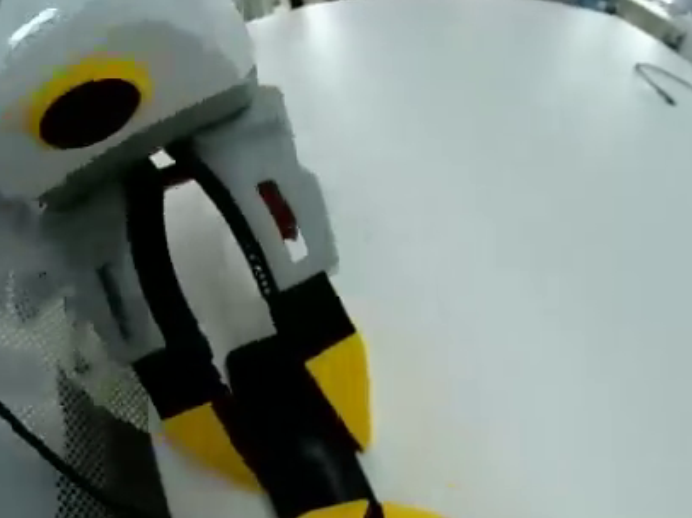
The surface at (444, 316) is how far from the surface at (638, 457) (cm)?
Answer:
12.2 centimetres
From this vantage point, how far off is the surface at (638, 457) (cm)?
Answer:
10.7 centimetres
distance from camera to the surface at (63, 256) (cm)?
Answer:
8.8 centimetres
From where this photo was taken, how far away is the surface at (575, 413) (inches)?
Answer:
5.0 inches
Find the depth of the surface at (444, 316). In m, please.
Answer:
0.162 metres
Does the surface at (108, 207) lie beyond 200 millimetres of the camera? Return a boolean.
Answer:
False
